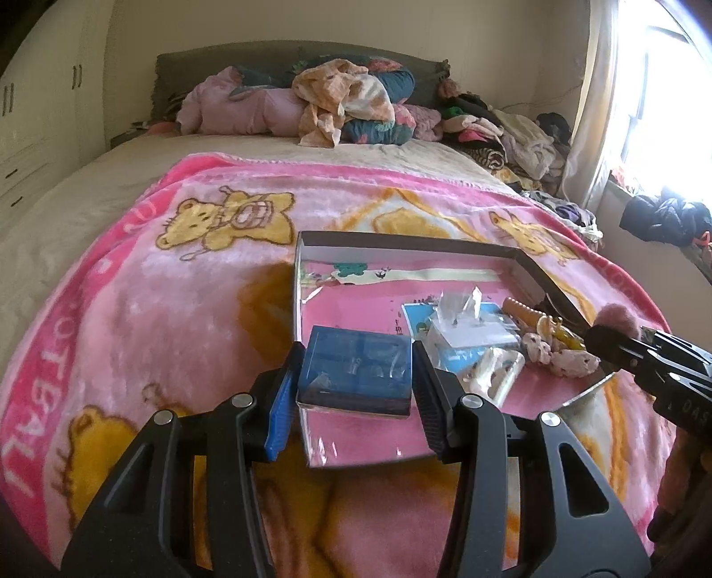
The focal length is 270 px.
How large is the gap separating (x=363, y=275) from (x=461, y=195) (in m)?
0.446

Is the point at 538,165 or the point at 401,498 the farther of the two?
the point at 538,165

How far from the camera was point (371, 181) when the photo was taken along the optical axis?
54.1 cm

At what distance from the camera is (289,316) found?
0.228 metres

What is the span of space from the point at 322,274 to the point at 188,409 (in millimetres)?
183

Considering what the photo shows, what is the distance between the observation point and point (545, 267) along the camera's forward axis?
0.380m

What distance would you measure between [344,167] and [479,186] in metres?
0.407

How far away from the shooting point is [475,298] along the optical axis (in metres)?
0.248

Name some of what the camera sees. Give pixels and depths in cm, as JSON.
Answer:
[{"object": "blue box", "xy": [356, 374], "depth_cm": 9.6}]

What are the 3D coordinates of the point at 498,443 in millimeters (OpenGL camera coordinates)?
(38, -43, -56)

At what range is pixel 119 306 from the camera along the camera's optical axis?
18.9 cm

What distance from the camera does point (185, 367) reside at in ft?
0.555

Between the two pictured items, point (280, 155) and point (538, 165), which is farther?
point (538, 165)

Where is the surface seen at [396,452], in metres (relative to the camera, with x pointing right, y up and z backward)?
(0.026, -0.108, -0.148)

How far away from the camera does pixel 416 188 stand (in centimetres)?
56.4

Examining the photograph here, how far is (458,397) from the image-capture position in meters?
0.079

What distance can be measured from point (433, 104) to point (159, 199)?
1.851 meters

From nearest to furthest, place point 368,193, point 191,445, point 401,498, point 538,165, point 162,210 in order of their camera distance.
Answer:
point 191,445 → point 401,498 → point 162,210 → point 368,193 → point 538,165
